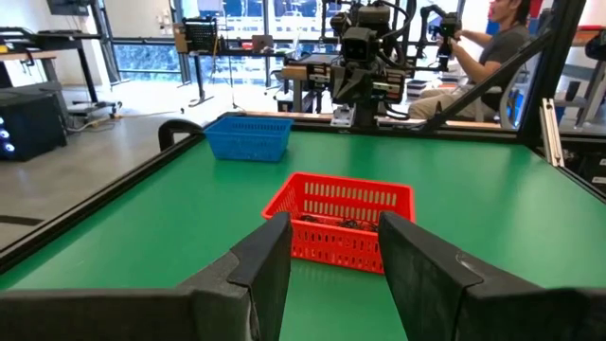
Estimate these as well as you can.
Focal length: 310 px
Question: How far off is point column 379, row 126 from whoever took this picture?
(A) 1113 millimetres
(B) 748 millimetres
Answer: B

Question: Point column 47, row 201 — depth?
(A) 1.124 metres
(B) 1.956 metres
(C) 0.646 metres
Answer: B

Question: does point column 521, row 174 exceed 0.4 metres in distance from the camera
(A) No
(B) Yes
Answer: B

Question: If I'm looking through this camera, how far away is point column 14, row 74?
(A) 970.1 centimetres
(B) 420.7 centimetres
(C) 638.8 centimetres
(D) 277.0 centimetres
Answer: D

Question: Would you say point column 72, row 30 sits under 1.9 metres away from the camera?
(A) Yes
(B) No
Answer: B

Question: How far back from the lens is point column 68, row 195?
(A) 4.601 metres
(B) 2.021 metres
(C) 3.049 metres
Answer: B

